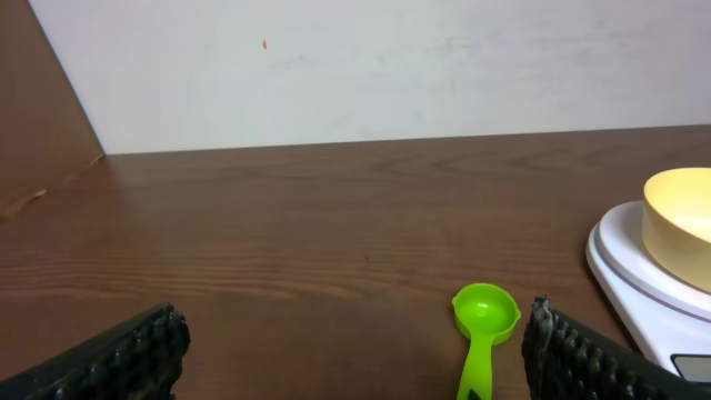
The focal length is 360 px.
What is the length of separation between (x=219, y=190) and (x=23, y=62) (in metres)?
0.361

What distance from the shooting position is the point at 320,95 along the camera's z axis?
57.9 centimetres

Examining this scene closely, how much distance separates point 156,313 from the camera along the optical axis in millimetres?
86

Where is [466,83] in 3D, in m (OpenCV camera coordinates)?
(0.165, -0.179, 0.552)

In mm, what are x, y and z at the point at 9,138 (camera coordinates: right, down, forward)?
(-500, -89, 513)

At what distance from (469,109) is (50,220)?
625 mm

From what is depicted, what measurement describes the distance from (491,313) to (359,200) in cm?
22.5

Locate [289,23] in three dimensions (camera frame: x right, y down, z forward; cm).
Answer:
(-10.1, -26.0, 52.8)

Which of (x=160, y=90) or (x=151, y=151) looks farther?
(x=151, y=151)

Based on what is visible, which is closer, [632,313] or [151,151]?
[632,313]

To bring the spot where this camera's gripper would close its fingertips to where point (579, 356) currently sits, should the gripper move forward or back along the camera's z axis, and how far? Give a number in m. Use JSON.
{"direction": "back", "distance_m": 0.019}

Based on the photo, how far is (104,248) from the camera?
0.418 m

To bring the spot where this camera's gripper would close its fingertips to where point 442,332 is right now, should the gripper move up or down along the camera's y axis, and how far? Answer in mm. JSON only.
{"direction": "down", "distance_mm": 70}

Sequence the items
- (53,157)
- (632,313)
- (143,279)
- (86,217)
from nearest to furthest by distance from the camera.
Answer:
(632,313) → (143,279) → (86,217) → (53,157)

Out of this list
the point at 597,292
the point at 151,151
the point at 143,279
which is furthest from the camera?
the point at 151,151

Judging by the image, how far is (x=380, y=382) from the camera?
0.251m

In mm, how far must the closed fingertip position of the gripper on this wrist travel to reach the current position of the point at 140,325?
50

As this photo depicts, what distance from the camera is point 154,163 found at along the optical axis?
61.5 centimetres

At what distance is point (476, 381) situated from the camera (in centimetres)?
23.1

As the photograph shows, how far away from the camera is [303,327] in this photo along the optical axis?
0.978ft

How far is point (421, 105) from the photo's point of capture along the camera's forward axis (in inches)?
22.57

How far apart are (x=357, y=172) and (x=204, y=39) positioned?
0.313 m

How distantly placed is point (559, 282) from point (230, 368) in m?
0.280

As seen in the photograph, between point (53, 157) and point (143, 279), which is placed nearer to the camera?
point (143, 279)

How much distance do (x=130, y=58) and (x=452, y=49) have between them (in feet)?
1.663

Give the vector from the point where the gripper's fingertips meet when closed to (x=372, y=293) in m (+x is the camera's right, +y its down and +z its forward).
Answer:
(0.014, 0.049, 0.227)

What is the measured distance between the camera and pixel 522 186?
0.452 meters
